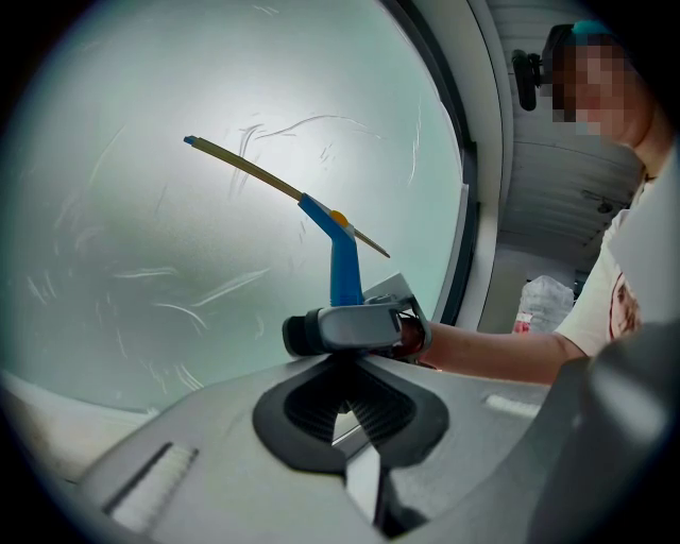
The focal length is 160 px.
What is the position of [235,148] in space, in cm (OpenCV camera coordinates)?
(-10.6, -12.6, 11.7)

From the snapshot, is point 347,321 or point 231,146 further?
point 231,146

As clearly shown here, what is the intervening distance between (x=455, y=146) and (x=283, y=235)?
1.193 metres

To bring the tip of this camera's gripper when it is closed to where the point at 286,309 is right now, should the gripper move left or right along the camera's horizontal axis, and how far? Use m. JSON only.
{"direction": "left", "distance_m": 0.082}

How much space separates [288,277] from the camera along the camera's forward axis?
0.645ft

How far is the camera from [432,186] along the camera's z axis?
49.4 centimetres

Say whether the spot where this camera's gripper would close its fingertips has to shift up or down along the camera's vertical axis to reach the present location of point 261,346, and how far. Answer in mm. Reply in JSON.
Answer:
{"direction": "down", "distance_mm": 43}

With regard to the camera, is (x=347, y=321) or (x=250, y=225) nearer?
(x=347, y=321)

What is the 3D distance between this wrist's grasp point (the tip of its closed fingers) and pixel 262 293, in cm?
12.5

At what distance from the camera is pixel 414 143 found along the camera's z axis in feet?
1.148

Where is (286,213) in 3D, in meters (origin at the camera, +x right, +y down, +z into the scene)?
(-0.065, -0.071, 0.175)

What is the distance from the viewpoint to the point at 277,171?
0.505 feet

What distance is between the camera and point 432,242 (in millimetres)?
591

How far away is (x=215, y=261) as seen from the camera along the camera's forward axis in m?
0.134

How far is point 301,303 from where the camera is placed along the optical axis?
0.716 ft

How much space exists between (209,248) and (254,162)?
0.325 ft

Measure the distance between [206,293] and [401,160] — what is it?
43.8cm

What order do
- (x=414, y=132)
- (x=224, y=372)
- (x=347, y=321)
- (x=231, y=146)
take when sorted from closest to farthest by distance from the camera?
(x=347, y=321), (x=231, y=146), (x=224, y=372), (x=414, y=132)

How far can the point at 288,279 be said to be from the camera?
0.197m

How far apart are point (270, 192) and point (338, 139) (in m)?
0.137

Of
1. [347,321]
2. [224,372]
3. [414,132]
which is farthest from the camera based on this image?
[414,132]

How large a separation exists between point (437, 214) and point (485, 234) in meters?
1.657

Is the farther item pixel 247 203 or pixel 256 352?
pixel 256 352

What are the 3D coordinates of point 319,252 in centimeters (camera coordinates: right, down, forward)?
(-3.2, -3.0, 22.1)

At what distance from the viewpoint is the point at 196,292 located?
12.5cm

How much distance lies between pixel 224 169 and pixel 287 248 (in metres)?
0.109

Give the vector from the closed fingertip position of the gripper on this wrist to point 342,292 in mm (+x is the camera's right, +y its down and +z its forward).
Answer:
(-7, -40, 1)
